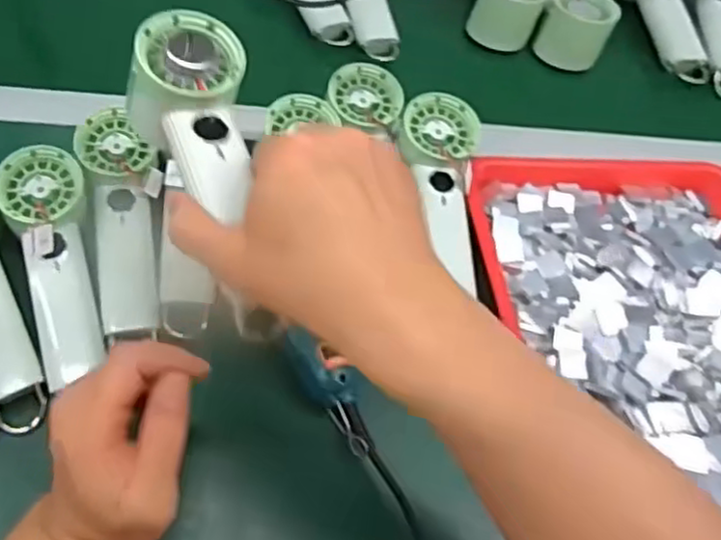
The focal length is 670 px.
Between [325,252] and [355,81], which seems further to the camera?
[355,81]

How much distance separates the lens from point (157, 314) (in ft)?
1.58

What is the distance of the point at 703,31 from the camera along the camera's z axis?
0.78 metres

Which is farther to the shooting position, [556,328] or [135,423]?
[556,328]

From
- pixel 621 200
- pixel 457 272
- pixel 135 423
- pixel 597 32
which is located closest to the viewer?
pixel 135 423

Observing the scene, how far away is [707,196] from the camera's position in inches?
25.57

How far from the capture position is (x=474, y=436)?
0.978 feet

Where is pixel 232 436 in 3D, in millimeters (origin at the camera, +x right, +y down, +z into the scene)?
(-113, 139, 585)

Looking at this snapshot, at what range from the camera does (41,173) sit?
467mm

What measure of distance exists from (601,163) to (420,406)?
0.42m

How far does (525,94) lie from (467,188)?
0.25 metres

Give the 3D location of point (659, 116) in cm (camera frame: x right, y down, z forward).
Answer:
(31.3, -17.1, 76.6)

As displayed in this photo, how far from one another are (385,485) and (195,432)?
0.629ft

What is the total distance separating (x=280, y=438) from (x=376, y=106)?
29.4 centimetres

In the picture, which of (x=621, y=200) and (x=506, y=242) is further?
(x=621, y=200)

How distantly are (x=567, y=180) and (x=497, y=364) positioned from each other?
0.37m

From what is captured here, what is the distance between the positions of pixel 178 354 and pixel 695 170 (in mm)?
519

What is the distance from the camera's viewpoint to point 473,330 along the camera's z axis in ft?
0.97

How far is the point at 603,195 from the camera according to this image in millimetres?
633

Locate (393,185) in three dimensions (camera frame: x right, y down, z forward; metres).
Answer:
(0.013, -0.040, 0.311)

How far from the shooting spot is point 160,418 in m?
0.33

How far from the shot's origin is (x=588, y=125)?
76.4 cm

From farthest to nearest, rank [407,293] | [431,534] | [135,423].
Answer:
1. [431,534]
2. [135,423]
3. [407,293]
